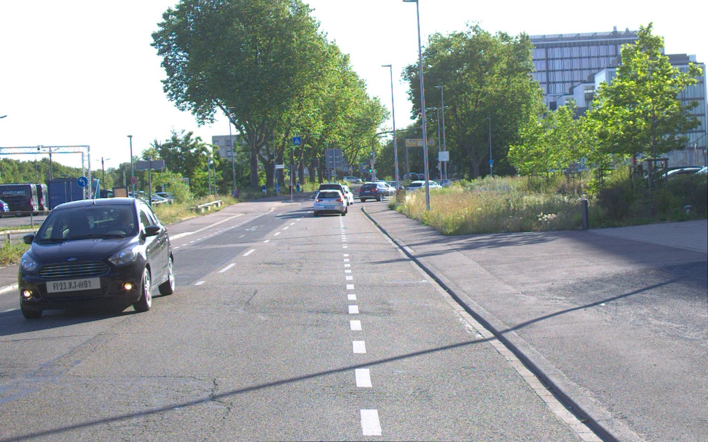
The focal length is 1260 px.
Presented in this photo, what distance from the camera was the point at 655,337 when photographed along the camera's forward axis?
458 inches

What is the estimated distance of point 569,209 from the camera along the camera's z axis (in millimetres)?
37094

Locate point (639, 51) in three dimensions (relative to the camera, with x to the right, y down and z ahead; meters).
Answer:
(10.93, -6.23, 47.91)

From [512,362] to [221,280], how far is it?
9650 millimetres

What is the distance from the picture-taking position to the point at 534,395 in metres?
9.47

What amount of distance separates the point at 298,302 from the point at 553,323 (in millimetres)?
4274

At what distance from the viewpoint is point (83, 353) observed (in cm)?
1169

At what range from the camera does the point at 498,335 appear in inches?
512

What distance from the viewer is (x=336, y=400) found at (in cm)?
907

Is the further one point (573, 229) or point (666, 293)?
point (573, 229)

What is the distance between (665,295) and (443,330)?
3532 millimetres

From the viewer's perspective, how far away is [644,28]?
41446mm

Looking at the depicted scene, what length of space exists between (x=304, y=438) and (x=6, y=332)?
726 cm

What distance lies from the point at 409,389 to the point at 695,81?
3437 centimetres

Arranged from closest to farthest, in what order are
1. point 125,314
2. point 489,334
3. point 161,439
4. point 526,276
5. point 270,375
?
1. point 161,439
2. point 270,375
3. point 489,334
4. point 125,314
5. point 526,276

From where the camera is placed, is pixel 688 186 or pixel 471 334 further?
pixel 688 186

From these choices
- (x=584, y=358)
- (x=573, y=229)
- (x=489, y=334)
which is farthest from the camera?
(x=573, y=229)

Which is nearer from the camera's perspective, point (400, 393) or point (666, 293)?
point (400, 393)

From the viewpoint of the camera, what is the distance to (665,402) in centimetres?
877

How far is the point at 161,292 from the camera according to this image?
56.8 ft

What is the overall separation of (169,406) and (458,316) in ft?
20.8

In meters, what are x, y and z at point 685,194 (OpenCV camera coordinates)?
(11.20, -0.74, 42.37)

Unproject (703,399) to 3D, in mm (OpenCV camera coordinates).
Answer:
(2430, 1254, 8734)
